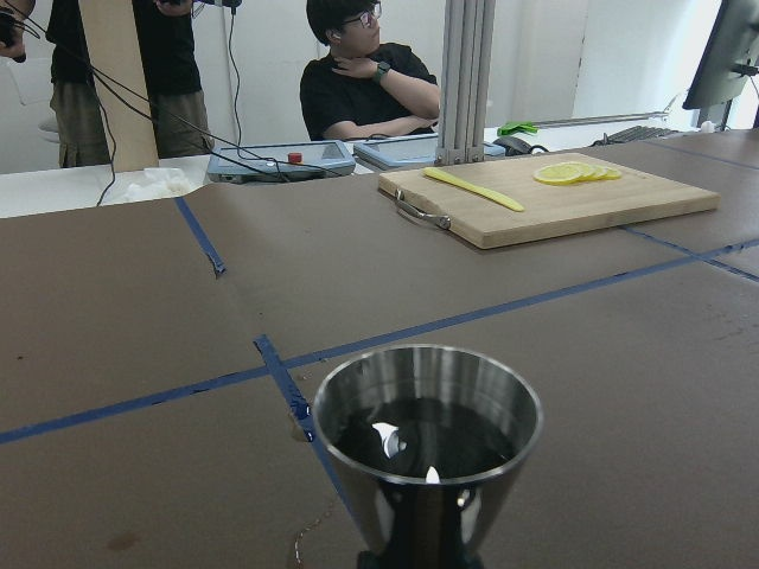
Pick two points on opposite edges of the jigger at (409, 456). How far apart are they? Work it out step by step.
Actual size ≈ 5.9 cm
Edges: (330, 456), (525, 456)
Apparent size = 525 − 330 = 195 px
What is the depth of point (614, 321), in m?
0.400
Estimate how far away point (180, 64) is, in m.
1.468
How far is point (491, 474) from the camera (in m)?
0.158
